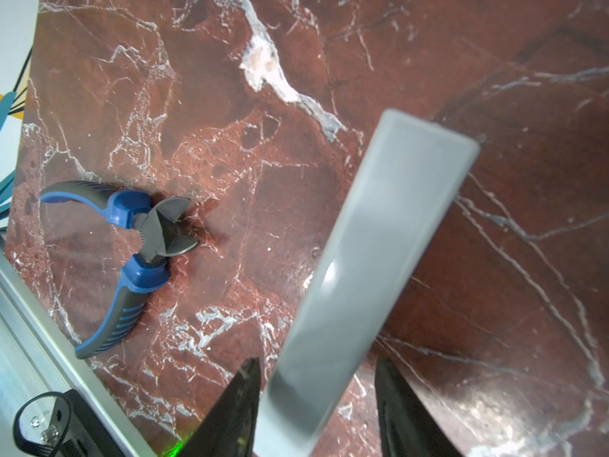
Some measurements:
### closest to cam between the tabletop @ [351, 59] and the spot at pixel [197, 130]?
The tabletop @ [351, 59] is the nearer one.

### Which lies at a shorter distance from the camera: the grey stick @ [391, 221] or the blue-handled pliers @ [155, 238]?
The closer one is the grey stick.

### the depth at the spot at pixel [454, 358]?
0.100 meters or so.

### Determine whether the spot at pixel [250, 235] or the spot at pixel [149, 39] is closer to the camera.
The spot at pixel [250, 235] is closer.

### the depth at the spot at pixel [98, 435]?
Close to 0.209 meters.

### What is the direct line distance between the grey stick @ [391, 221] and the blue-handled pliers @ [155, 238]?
Around 0.131 meters.

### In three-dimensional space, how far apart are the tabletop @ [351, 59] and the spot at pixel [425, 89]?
I get 0.034 meters.

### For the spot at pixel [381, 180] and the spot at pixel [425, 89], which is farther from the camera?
It's the spot at pixel [425, 89].

